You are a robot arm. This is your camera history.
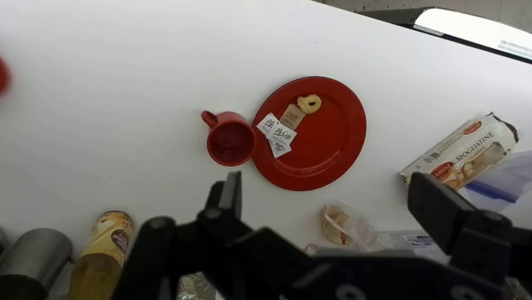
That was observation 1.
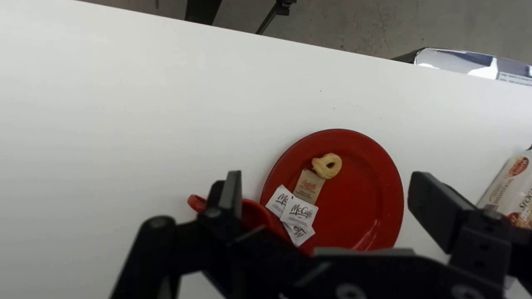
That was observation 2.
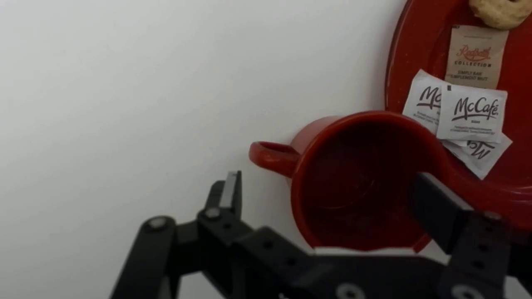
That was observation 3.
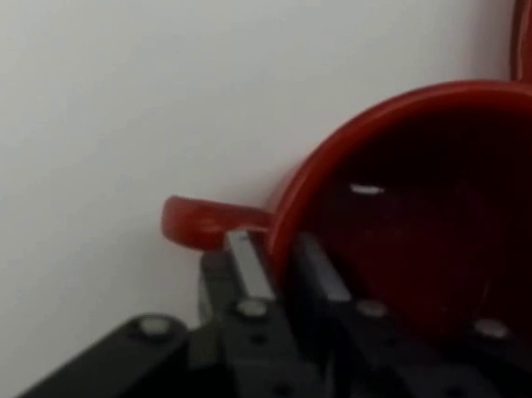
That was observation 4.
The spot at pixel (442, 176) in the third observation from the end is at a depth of 56 cm.
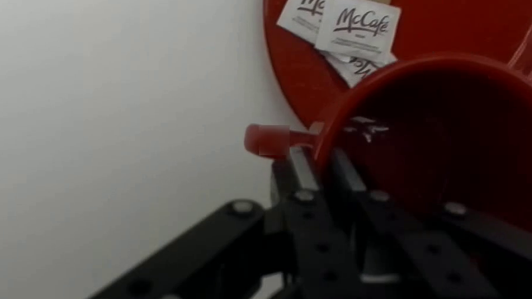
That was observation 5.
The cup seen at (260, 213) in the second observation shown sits 39 cm from the camera.
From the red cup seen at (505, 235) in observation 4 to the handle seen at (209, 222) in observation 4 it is 9 cm.
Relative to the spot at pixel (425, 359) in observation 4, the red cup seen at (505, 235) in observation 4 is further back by 11 cm.
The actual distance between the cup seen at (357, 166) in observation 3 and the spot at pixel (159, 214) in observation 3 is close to 16 cm.
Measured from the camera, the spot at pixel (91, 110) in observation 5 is 31 cm away.
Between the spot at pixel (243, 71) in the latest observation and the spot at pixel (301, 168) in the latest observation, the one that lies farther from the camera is the spot at pixel (243, 71) in the latest observation.
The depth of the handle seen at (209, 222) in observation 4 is 19 cm.
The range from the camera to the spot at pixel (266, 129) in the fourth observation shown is 23 cm.
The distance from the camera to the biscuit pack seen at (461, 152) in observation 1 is 67 cm.
